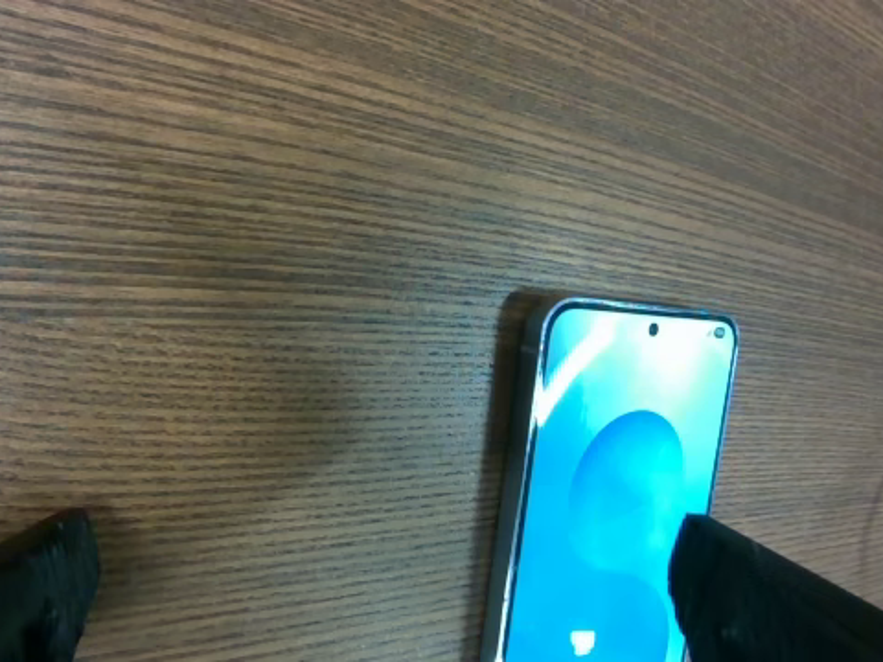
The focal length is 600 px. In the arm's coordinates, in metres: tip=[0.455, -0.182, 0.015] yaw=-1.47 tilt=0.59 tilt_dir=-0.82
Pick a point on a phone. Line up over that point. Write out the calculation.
Phone: at (626, 368)
Going straight down, the gripper lands at: (323, 487)
Offset right in the picture ≈ 0.076 m
Offset up in the picture ≈ 0.019 m
Picture right, in the arm's axes = (cos(yaw), sin(yaw)) = (cos(-1.47), sin(-1.47)) = (0.101, -0.995)
Picture up, in the arm's axes = (-sin(yaw), cos(yaw)) = (0.995, 0.101)
Move = offset right * picture right + offset up * picture up = 0.076 * (0.101, -0.995) + 0.019 * (0.995, 0.101) = (0.027, -0.074) m
Goal = tip + move = (0.455, -0.182) + (0.027, -0.074) = (0.482, -0.256) m
Distance to move = sqrt(0.027^2 + (-0.074)^2) = 0.079 m
Lined up to begin with (within 0.02 m)? 0.079 >= 0.02, so no
